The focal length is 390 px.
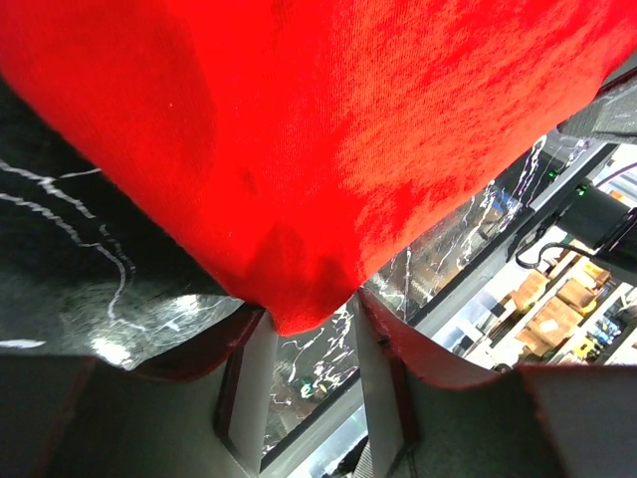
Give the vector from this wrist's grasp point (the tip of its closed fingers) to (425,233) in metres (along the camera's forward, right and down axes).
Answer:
(0.084, 0.065, -0.025)

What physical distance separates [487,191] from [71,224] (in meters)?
0.25

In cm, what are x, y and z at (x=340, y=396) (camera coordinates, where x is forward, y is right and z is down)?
(38.7, 2.1, 15.4)

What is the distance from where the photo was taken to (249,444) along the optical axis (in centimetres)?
9.6

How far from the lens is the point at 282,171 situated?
0.10 metres

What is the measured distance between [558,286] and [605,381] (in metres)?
4.02

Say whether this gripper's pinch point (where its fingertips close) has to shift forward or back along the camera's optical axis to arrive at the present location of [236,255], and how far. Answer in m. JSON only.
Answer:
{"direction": "back", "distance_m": 0.045}

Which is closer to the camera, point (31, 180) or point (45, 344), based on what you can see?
point (31, 180)

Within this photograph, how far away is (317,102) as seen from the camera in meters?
0.09

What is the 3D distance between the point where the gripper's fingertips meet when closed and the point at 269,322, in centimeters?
2.9

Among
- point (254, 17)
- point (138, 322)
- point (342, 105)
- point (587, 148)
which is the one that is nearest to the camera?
point (254, 17)

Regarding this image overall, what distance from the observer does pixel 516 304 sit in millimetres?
3608

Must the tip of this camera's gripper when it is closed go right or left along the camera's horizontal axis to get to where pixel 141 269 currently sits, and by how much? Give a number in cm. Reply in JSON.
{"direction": "left", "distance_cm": 4.4}

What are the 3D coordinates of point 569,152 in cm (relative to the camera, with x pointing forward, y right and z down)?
(36.3, 23.6, -8.5)

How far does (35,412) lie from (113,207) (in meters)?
0.06

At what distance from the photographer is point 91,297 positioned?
9.4cm

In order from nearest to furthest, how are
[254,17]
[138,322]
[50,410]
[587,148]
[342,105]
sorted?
[50,410], [254,17], [342,105], [138,322], [587,148]

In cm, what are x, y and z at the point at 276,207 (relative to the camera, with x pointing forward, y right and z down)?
(10.1, -1.1, -0.9)

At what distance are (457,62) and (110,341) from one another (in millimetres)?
122

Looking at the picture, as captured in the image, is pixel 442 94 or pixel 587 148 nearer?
pixel 442 94

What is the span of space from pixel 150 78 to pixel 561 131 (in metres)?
0.17

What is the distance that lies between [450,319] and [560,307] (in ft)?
11.54

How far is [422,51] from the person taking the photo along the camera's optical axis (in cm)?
9.2

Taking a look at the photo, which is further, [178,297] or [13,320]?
[178,297]

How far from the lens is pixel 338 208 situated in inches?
4.43

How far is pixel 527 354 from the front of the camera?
3.48m

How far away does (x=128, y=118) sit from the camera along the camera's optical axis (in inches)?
2.68
